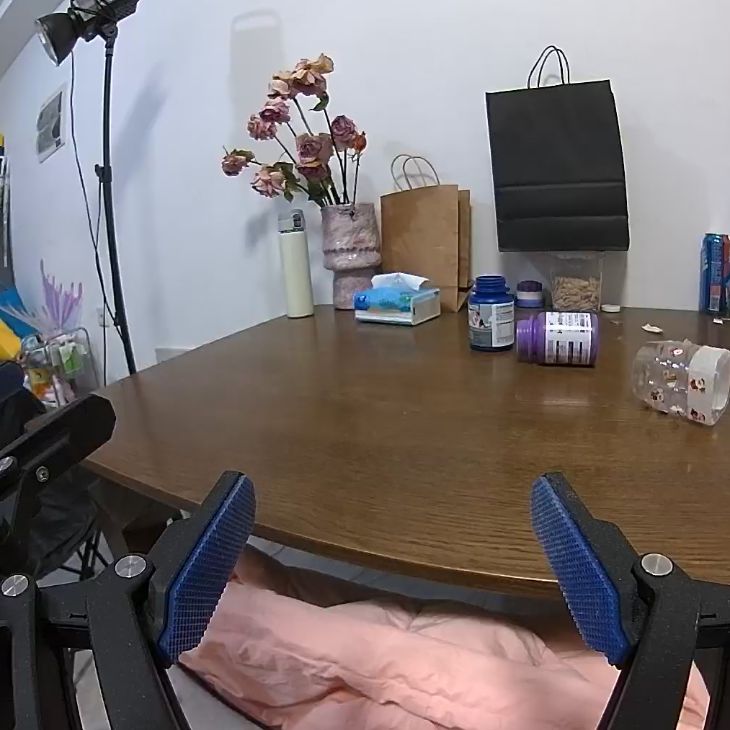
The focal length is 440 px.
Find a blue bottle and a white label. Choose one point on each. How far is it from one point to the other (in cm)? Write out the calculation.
Blue bottle: at (489, 304), depth ≈ 57.6 cm
White label: at (569, 330), depth ≈ 48.9 cm
Offset across the image ≈ 8.7 cm
Depth offset = 57.6 - 48.9 = 8.7 cm
Total distance = √(offset across the image² + depth offset²) = √(8.7² + 8.7²) = 12.3 cm
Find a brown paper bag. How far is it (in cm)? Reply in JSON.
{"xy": [425, 223], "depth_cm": 90.3}
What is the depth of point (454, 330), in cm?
73.1
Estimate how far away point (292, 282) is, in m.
0.937
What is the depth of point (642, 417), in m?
0.361
